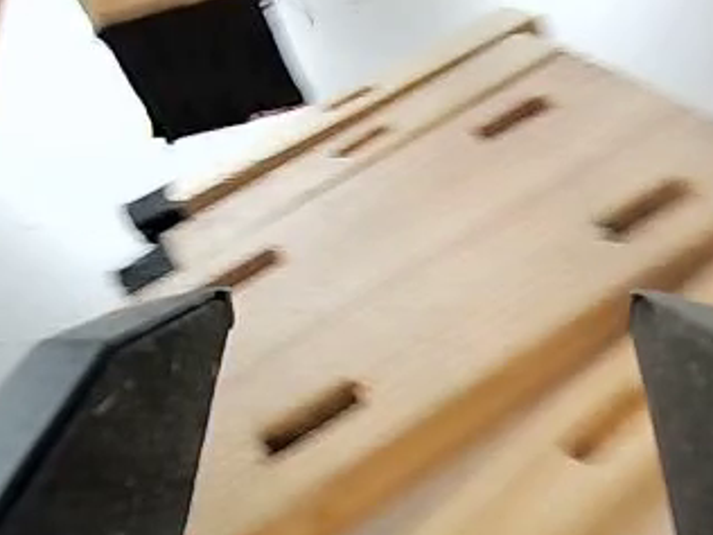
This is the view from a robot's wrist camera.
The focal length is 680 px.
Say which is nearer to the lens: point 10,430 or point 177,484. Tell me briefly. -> Looks like point 10,430.
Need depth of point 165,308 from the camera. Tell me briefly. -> 0.091 m from the camera.
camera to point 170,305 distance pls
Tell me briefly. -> About 0.092 m from the camera.
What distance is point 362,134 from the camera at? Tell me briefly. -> Looks like 0.321 m.
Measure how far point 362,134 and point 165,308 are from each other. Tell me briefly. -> roughly 0.241 m
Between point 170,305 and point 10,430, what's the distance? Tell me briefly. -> Best guess: 0.027 m.
